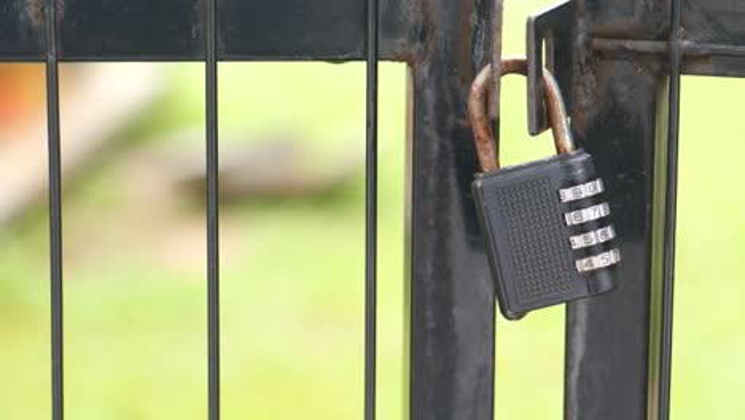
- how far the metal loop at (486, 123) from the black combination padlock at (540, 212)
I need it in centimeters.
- roughly 4.3 centimeters
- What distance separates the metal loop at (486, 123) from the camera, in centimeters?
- The metal loop at (486, 123) sits about 67.3 centimeters away.
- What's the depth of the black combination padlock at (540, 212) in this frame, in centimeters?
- The camera is 64.6 centimeters from the black combination padlock at (540, 212).
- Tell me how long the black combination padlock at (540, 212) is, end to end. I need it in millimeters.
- around 76 millimeters
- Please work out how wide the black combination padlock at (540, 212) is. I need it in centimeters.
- 3.8 centimeters, roughly.
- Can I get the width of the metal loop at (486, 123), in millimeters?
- Something like 31 millimeters.
